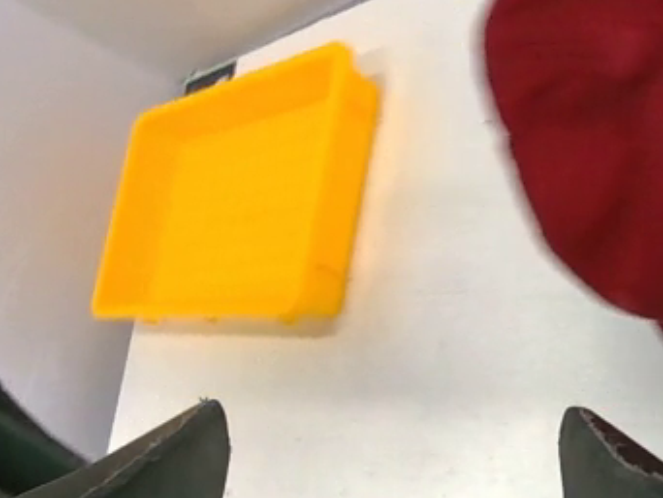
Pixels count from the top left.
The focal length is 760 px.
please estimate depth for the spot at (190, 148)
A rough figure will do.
Maybe 96 centimetres.
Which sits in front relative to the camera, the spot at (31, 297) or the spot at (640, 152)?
The spot at (640, 152) is nearer the lens.
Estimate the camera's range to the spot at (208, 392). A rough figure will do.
Approximately 79 centimetres.
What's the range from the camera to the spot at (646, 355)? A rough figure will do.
45 centimetres, roughly.
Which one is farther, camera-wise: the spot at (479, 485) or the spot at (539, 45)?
I think the spot at (479, 485).
